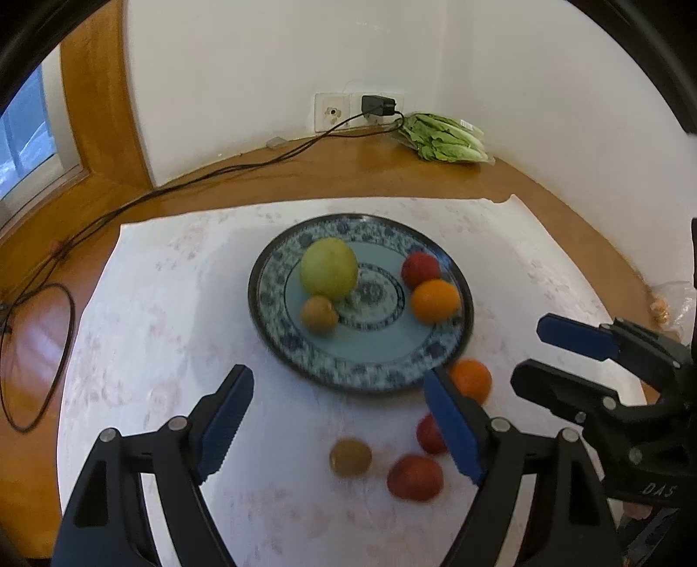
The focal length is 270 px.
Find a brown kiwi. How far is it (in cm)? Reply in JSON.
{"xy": [319, 315], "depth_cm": 17.3}
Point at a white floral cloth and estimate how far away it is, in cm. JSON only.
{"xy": [153, 305], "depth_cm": 19.3}
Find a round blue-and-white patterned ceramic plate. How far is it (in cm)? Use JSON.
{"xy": [449, 345], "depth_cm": 17.8}
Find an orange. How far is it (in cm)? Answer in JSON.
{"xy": [436, 301], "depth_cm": 18.0}
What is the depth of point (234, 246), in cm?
24.7
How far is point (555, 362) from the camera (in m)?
0.18
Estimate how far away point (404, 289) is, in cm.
21.8
